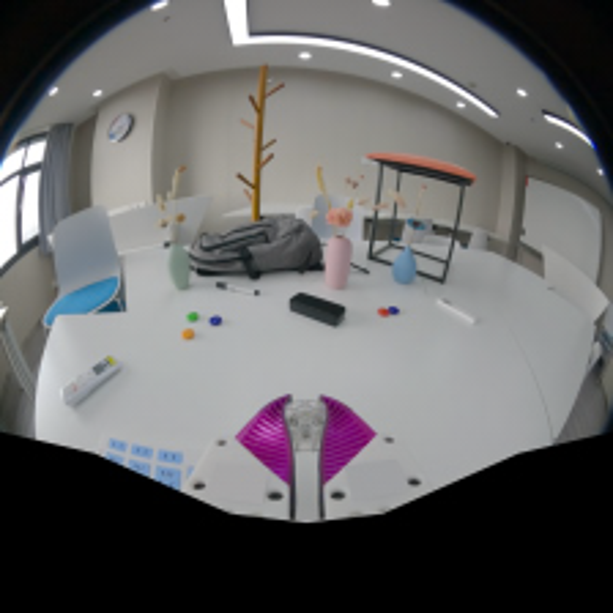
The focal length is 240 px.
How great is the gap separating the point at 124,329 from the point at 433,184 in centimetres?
354.5

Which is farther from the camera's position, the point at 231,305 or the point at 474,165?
the point at 474,165

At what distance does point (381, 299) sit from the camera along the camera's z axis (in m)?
0.692

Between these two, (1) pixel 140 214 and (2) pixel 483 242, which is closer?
(1) pixel 140 214

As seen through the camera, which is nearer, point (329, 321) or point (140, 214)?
point (329, 321)

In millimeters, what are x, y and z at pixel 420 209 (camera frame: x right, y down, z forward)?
(1539, -1309, 2812)

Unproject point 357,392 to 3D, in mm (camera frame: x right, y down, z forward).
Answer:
(85, 147, 381)

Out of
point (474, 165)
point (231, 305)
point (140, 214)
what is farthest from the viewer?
point (474, 165)

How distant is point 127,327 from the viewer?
48.5 centimetres

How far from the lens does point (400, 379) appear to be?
0.408 m

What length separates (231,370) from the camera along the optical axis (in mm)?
409

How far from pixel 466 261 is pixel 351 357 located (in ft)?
3.966

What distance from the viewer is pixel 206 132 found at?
2012 mm

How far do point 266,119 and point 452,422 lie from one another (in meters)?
3.013

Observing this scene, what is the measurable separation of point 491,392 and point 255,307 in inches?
23.47

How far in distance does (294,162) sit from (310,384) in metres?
2.705

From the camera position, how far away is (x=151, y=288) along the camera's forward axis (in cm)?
68.0

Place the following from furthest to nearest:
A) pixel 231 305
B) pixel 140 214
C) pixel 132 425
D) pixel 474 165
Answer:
pixel 474 165, pixel 140 214, pixel 231 305, pixel 132 425

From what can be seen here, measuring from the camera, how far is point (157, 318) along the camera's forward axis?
1.739 feet

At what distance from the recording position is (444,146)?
94.32 inches

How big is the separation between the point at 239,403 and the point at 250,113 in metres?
2.903

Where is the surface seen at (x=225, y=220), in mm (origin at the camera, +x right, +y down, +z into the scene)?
(-965, -1015, 2615)

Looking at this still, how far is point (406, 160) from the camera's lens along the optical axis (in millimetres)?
686
